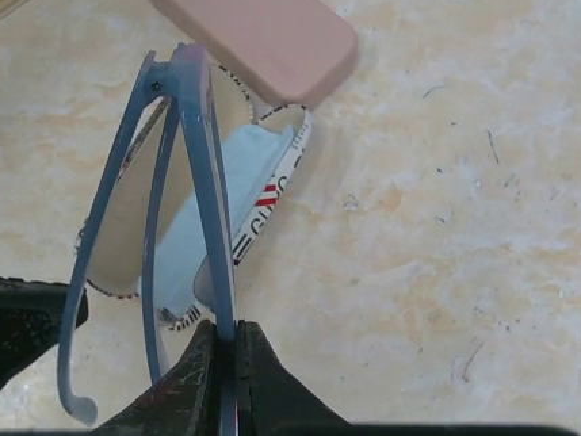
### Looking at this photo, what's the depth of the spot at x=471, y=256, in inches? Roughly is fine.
13 in

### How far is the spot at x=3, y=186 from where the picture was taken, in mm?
365 mm

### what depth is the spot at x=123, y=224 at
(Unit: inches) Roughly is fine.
13 in

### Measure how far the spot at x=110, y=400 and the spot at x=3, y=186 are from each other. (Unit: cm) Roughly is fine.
17 cm

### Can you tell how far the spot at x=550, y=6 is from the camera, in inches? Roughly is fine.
16 in

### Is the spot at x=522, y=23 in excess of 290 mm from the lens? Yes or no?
Yes

